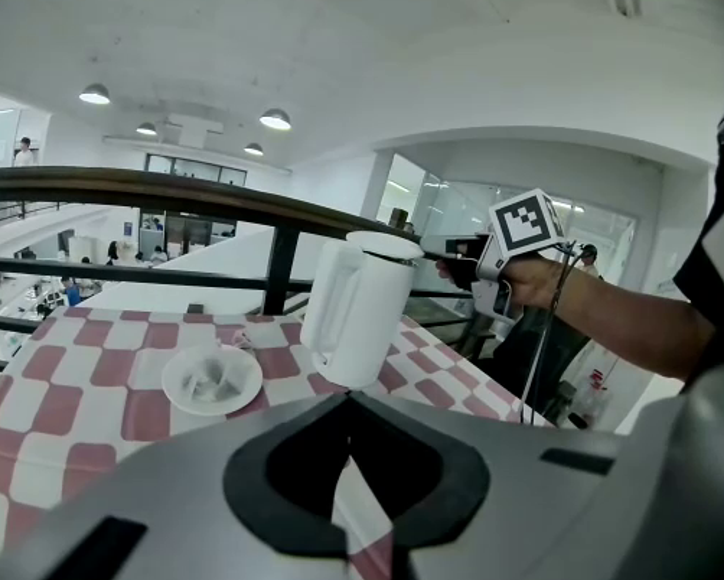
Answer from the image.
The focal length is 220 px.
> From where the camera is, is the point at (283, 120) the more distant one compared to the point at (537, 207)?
Yep
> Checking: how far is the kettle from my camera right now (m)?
Roughly 0.33 meters
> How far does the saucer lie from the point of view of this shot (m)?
Roughly 0.25 meters
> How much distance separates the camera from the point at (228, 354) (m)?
Roughly 0.33 meters
